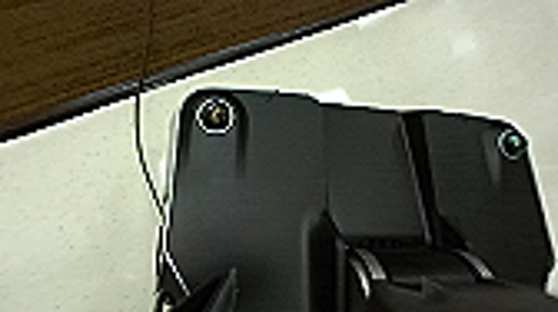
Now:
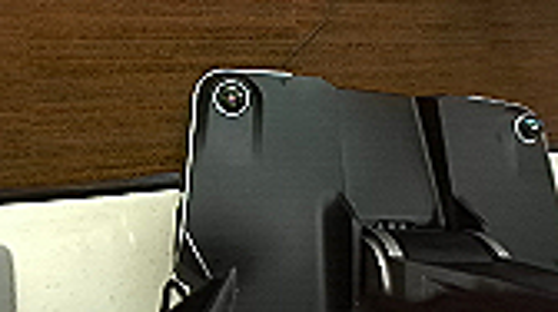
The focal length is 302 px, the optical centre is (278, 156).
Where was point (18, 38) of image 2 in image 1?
out of view
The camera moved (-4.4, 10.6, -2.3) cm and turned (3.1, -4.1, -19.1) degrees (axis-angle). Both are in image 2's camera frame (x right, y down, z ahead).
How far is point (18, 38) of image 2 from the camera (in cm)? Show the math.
Match in image 1: out of view, so can't triangulate
Depth ≈ 65.4 cm
